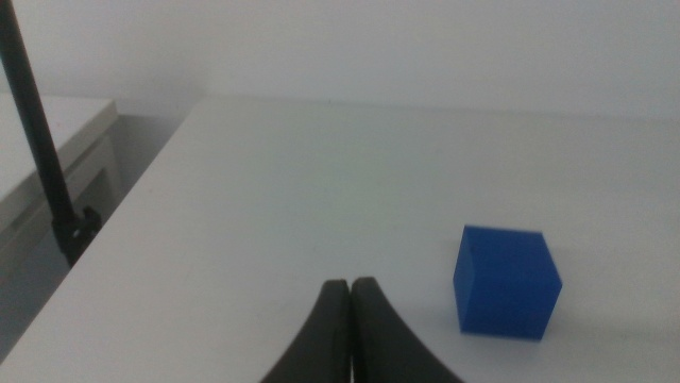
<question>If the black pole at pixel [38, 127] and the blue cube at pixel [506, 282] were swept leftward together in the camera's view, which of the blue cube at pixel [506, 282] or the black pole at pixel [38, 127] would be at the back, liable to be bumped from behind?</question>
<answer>the blue cube</answer>
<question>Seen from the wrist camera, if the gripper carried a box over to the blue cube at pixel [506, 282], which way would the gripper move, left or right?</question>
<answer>right</answer>
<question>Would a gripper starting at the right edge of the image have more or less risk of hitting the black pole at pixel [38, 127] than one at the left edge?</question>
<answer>less</answer>
